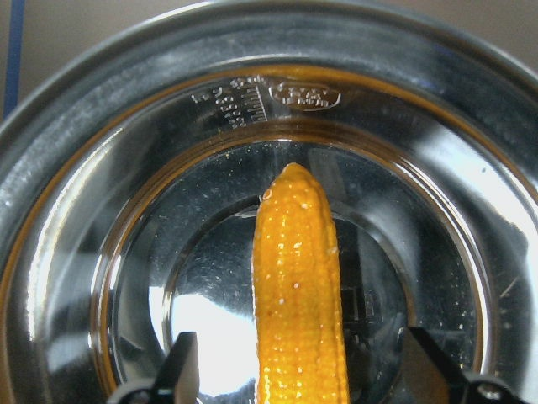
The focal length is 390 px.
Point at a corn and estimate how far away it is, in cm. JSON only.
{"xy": [296, 267], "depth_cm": 16.1}
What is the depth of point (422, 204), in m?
0.187
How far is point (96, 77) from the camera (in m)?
0.132
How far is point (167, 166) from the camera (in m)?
0.186
